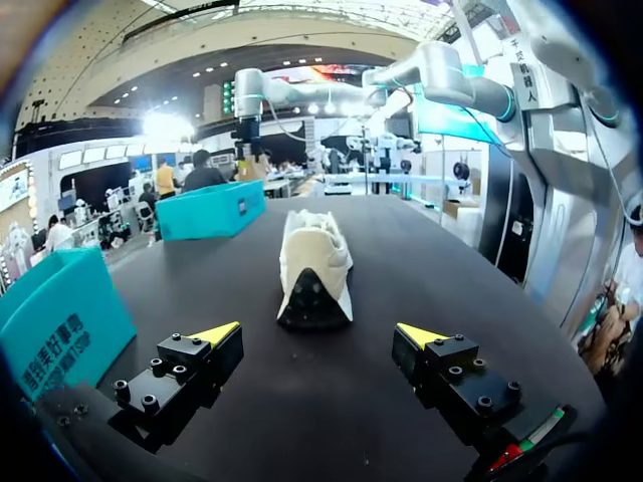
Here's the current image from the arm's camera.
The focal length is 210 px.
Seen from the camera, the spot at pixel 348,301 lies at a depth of 10.3 in.
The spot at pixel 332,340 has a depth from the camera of 8.9 in.
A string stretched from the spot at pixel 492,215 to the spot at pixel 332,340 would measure 81.4 in.
